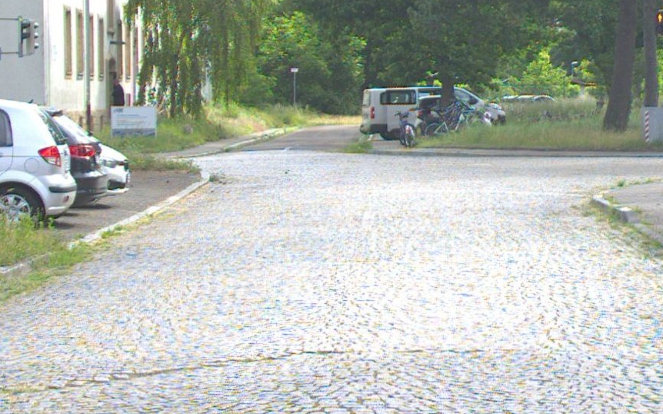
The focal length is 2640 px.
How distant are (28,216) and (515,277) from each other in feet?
15.8

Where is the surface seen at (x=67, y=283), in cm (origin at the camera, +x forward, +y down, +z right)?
(2199, 63, -218)

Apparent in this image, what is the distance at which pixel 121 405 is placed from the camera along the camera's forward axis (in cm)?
1295

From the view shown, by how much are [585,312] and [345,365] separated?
390cm

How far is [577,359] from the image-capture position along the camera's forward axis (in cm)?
1509

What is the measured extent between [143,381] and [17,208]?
459 inches

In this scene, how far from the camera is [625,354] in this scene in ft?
50.8

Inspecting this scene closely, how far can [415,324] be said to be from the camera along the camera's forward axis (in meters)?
17.2

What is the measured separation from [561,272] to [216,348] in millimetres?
6635

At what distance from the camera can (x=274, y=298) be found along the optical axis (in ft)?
63.0

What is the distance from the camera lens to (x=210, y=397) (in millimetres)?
13114

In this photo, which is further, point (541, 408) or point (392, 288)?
point (392, 288)

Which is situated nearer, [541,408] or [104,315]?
[541,408]

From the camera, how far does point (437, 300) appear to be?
18.9m

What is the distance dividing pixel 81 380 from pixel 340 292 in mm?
5746

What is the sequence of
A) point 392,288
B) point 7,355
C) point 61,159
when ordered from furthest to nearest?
point 61,159 → point 392,288 → point 7,355

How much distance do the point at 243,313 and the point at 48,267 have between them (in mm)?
6154

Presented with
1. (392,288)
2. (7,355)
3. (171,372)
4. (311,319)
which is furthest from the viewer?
(392,288)

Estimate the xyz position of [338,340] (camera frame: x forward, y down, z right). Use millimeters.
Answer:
(16117, 811, 42)

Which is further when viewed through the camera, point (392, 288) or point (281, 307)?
point (392, 288)

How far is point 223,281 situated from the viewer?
21060 mm

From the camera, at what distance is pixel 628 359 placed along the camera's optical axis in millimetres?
14968

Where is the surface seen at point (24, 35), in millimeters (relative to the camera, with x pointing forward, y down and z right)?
(77173, -4953, -8931)
